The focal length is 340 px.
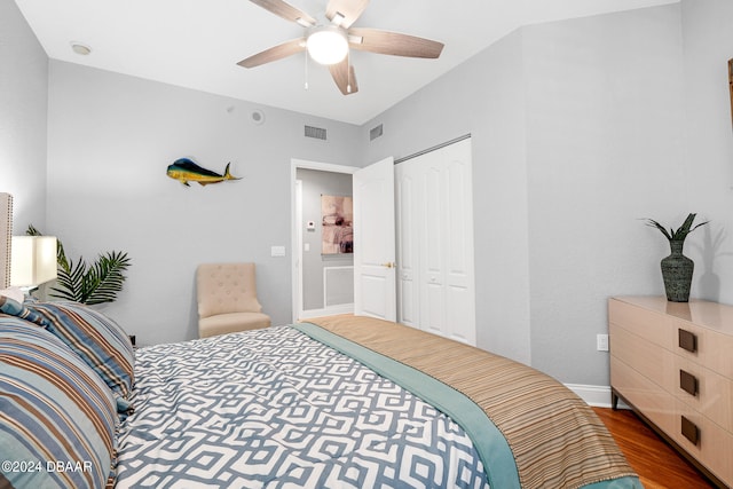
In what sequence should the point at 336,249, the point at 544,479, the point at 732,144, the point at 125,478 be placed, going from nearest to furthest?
the point at 125,478, the point at 544,479, the point at 732,144, the point at 336,249

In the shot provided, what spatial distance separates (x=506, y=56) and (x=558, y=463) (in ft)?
8.66

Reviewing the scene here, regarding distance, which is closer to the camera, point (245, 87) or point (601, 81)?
point (601, 81)

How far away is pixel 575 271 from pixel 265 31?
2.81 meters

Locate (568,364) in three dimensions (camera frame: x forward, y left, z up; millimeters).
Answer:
(2396, -1431, -851)

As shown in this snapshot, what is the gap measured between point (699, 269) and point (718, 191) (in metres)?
0.48

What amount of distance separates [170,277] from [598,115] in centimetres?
373

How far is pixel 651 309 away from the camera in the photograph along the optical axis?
1.88 m

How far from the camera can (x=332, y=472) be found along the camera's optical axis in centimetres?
75

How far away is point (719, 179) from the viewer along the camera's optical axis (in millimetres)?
2010

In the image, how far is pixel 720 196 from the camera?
2008 mm

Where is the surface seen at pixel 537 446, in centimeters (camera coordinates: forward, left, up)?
(98, -50, -58)

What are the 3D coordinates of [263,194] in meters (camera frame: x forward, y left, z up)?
(3.64, 1.10, 0.54)

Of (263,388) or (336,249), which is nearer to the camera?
(263,388)

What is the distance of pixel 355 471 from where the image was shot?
765mm

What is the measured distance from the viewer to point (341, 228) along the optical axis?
5660 mm

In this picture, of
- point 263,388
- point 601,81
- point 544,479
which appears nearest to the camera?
point 544,479

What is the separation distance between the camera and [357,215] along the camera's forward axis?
4.25m

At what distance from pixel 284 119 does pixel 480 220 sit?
7.91ft

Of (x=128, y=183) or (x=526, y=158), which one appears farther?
(x=128, y=183)

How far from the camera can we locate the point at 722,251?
199cm

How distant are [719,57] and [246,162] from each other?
12.1 feet

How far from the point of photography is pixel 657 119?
226 centimetres
